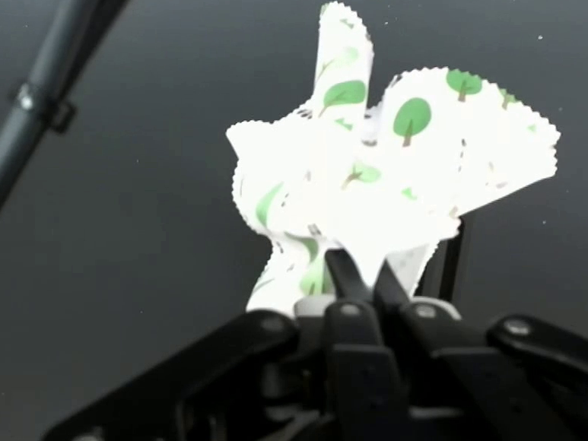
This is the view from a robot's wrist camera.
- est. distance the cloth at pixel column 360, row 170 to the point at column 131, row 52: 37.0 centimeters
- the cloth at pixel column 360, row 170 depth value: 17.2 centimeters
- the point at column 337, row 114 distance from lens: 17.6 centimeters
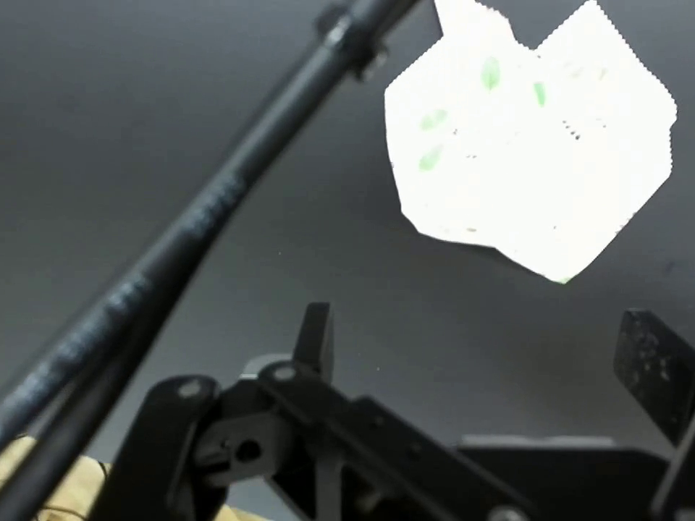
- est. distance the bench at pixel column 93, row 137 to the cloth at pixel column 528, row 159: 28.8 centimeters
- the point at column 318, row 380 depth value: 11.4 centimeters
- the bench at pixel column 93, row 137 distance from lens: 37.3 centimeters
